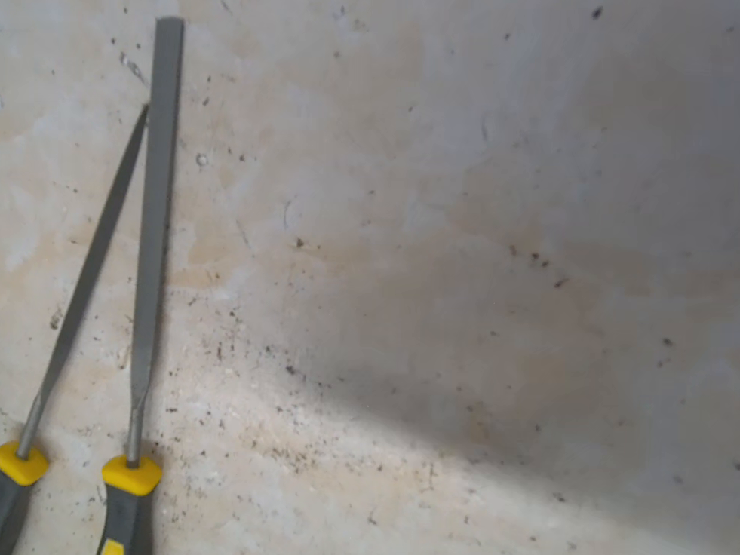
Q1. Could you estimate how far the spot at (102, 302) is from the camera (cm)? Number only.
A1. 13.6

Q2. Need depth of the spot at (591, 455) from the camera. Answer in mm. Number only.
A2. 123

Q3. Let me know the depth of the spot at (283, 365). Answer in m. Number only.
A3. 0.130

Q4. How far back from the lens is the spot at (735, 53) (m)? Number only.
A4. 0.103

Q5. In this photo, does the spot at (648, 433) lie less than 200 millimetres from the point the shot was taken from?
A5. yes

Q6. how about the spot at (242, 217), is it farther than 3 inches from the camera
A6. yes

